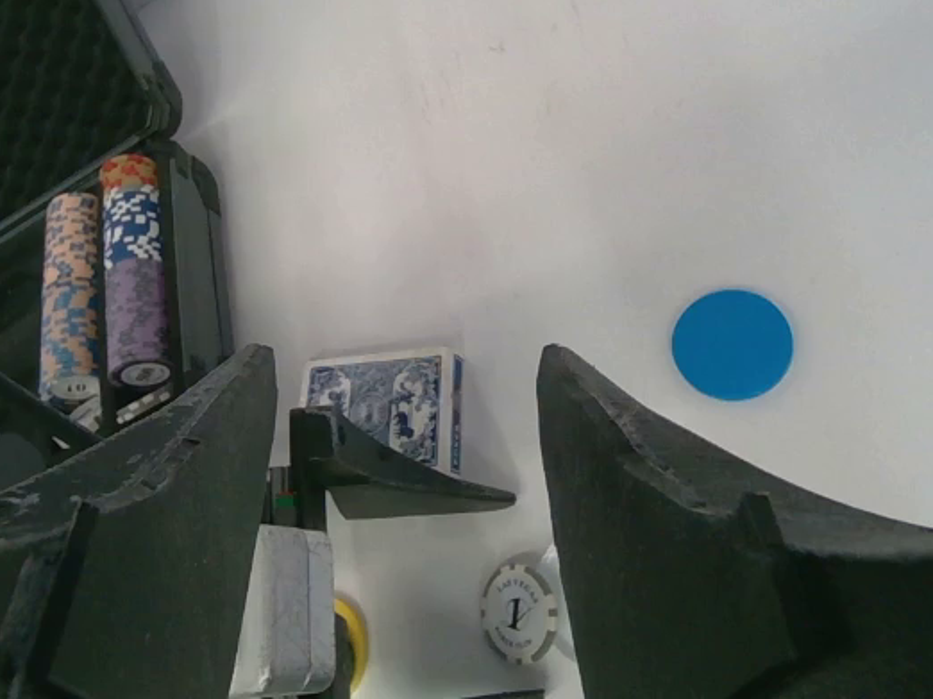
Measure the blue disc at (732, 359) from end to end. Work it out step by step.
True size ≈ 4.9 cm
Endpoints: (732, 290), (732, 399)
Size in pixels = 399 - 290 = 109 px
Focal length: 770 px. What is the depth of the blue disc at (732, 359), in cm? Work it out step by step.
Depth = focal length × true size / size in pixels = 770 × 4.9 / 109 = 34.6 cm
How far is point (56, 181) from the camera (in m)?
0.558
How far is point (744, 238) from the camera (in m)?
0.358
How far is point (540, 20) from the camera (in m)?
0.470
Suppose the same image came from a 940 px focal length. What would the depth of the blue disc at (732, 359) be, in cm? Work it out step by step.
Depth = focal length × true size / size in pixels = 940 × 4.9 / 109 = 42.3 cm
